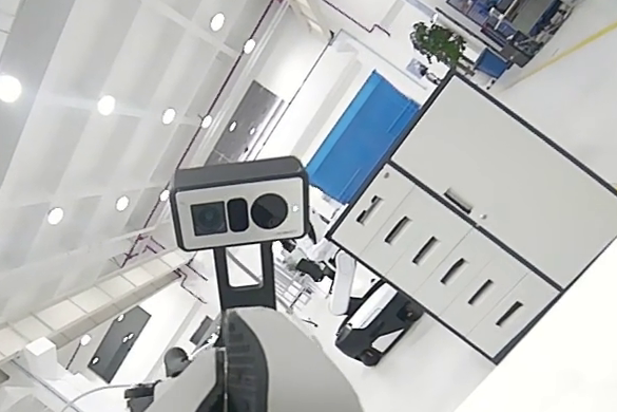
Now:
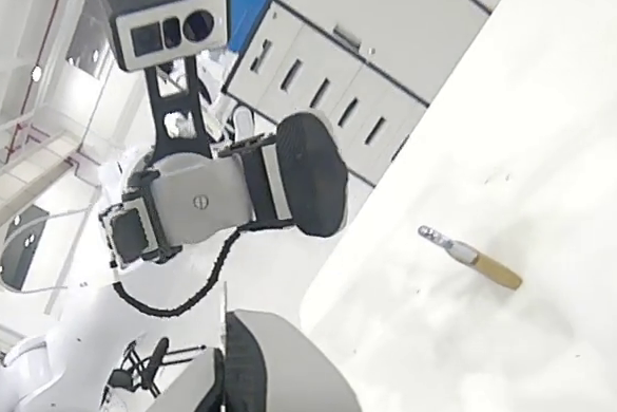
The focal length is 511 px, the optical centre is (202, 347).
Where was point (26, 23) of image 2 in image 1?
[166, 153]
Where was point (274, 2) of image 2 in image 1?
[388, 163]
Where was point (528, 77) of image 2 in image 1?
out of view
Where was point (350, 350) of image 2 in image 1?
out of view
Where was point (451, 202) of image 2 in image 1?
out of view
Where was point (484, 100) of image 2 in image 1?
out of view
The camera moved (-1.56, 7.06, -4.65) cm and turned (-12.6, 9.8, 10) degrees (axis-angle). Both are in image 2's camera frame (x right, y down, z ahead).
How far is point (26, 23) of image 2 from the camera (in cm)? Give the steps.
In image 1: (166, 153)
Lens distortion: too large to triangulate
Depth by eye ≈ 520.2 cm
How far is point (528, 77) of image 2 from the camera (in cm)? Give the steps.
In image 1: out of view, so can't triangulate
Depth by eye ≈ 37.8 cm
